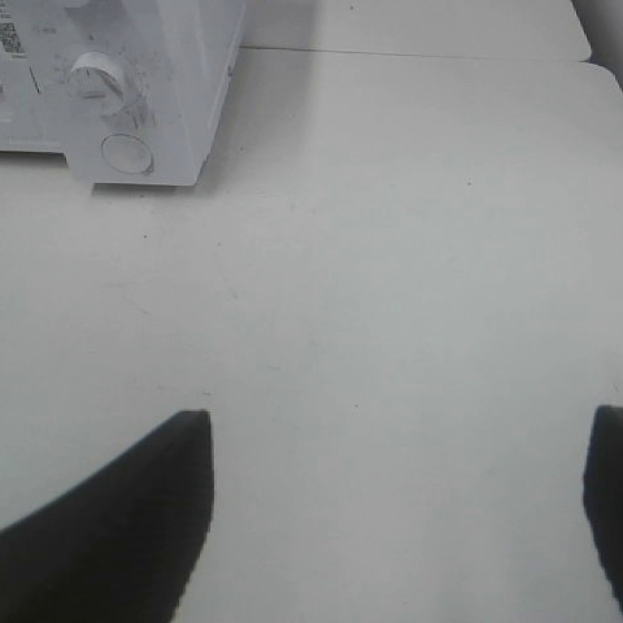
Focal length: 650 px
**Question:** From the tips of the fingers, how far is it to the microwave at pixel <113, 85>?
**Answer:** 15.7 in

